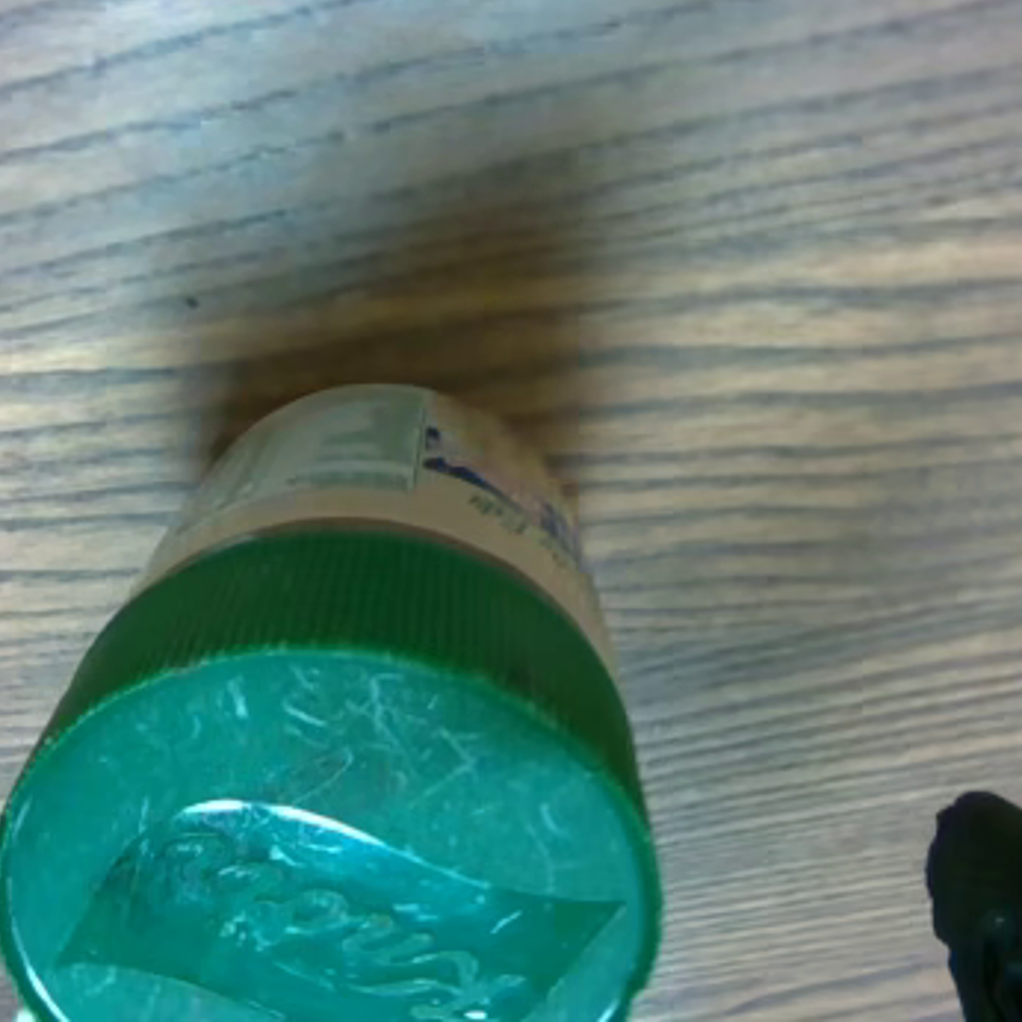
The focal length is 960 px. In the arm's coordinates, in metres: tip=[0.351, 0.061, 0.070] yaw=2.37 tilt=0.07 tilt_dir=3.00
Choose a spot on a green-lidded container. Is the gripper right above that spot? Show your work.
Green-lidded container: pixel (323, 828)
Spot straight below the gripper: (473, 836)
Gap right in the image ≈ -0.013 m
Gap up in the image ≈ 0.008 m
Image right, in the arm's axes = (cos(yaw), sin(yaw)) = (cos(2.37), sin(2.37)) = (-0.717, 0.697)
Image up, in the arm's axes = (-sin(yaw), cos(yaw)) = (-0.697, -0.717)
Move = gap right * image right + gap up * image up = -0.013 * (-0.717, 0.697) + 0.008 * (-0.697, -0.717) = (0.004, -0.015) m
New position = tip + move = (0.351, 0.061) + (0.004, -0.015) = (0.355, 0.046) m
Length of the move = sqrt(0.004^2 + (-0.015)^2) = 0.016 m
Lined up (within 0.02 m)? 0.016 < 0.02, so yes
